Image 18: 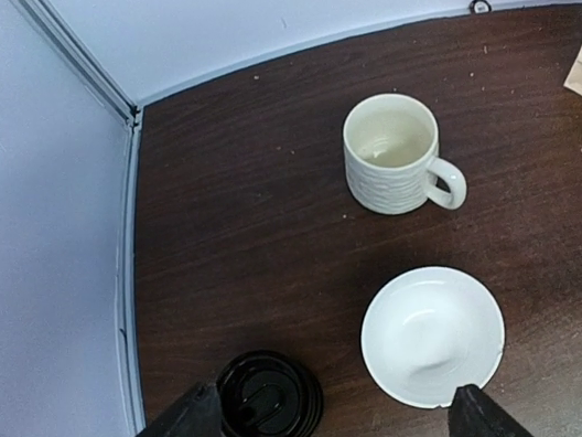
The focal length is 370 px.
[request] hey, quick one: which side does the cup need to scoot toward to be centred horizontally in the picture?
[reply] left
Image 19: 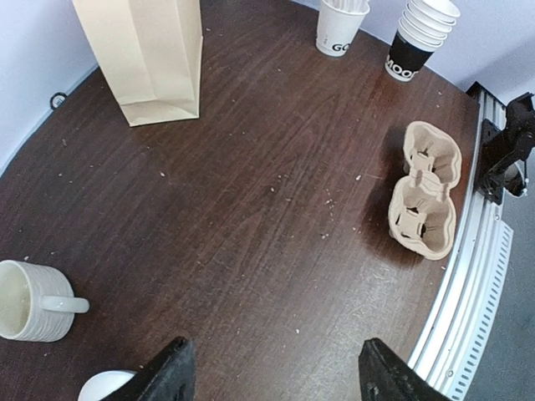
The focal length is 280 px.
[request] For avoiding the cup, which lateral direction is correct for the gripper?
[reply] right
